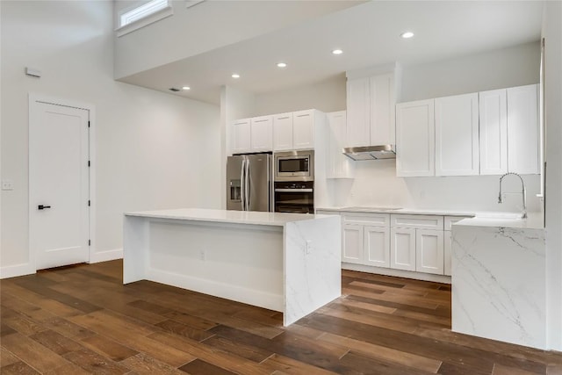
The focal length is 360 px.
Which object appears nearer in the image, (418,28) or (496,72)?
(418,28)

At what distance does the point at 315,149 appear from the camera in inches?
201

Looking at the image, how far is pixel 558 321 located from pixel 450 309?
93 centimetres

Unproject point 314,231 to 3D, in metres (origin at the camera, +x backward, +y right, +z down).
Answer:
(-3.26, 0.31, 0.40)

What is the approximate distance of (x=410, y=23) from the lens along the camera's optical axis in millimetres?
3568

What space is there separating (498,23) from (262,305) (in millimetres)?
3599

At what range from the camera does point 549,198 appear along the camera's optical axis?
2461 millimetres

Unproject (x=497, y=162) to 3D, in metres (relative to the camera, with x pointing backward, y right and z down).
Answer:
(-4.06, 2.43, -0.28)

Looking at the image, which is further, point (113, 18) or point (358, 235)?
point (113, 18)

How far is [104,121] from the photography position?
5.56m

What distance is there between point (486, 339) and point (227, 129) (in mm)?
4532

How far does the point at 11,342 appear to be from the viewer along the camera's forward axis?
258 cm

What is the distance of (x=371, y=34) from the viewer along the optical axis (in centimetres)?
386

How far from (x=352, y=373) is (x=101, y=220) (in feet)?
15.4

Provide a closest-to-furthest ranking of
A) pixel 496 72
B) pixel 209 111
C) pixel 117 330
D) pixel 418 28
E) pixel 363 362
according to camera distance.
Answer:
pixel 363 362
pixel 117 330
pixel 418 28
pixel 496 72
pixel 209 111

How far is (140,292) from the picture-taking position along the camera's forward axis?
3.83 m

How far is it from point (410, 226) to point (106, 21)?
17.7 ft

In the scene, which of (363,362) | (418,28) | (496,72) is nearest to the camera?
(363,362)

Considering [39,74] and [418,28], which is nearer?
[418,28]

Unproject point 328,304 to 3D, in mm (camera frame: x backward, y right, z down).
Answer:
(-3396, 450, 1098)

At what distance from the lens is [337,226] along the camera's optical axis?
362 cm

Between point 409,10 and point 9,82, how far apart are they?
478 cm

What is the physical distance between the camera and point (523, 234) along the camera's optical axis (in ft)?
8.37
